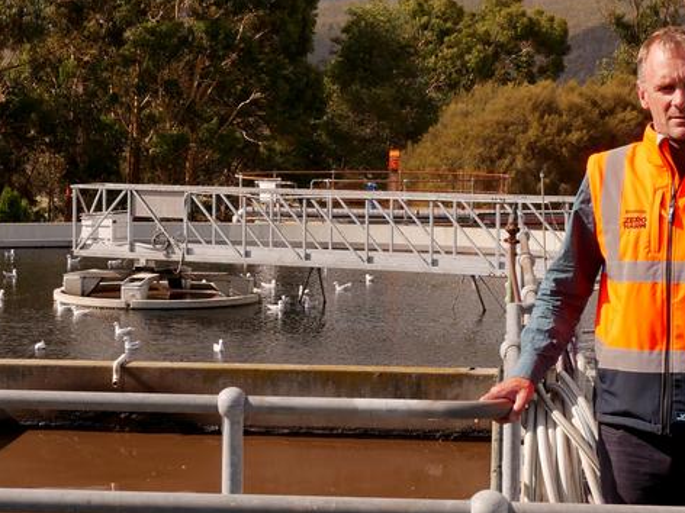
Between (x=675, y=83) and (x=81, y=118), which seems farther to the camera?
(x=81, y=118)

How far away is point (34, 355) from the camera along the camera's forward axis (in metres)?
19.5

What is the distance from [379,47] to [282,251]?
33838 millimetres

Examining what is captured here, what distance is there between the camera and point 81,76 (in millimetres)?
46176

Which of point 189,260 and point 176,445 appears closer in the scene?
point 176,445

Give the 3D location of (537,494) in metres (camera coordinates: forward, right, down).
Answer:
(4.33, 0.57, 0.70)

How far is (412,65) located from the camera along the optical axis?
5973cm

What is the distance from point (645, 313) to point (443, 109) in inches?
2184

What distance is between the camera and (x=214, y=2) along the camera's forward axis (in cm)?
4696

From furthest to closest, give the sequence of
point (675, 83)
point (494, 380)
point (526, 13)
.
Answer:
point (526, 13) > point (494, 380) > point (675, 83)

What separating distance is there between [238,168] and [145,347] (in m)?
31.4

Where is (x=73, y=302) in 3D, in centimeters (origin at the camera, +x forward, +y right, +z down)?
(2427, -441, 75)

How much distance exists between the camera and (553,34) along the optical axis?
71619mm

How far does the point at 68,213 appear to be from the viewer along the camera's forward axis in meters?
45.3

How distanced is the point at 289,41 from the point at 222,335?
2883 centimetres

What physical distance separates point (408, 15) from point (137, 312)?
169 ft

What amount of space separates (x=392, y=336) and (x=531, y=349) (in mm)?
17798

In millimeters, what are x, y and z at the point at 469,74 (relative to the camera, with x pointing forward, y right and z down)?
(67184, 5786, -8299)

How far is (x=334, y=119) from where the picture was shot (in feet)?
180

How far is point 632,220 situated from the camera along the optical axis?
10.8 feet

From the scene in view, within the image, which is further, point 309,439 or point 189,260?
point 189,260

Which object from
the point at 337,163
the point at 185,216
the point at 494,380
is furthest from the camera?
the point at 337,163

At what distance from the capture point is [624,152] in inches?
134
